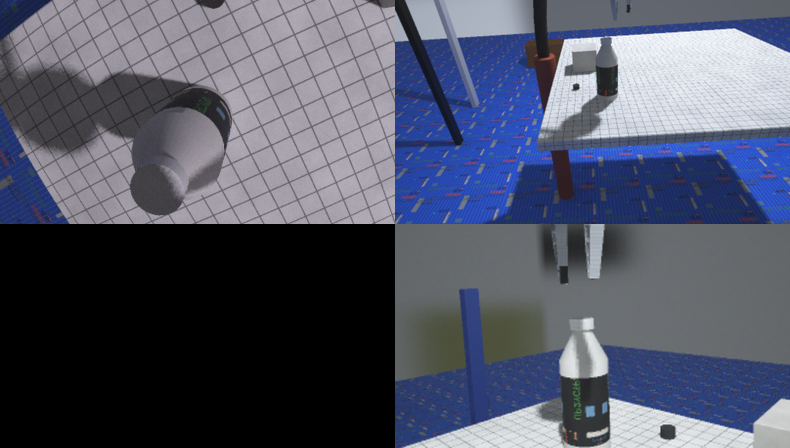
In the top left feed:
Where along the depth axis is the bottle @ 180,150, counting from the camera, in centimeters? 21.6 cm.
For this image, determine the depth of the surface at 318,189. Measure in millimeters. 358 mm.
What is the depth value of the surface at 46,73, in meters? 0.374 m.
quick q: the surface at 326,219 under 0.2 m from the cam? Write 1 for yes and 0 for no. 0
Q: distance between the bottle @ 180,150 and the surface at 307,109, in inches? 6.8 in.
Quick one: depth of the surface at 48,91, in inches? 14.9 in.
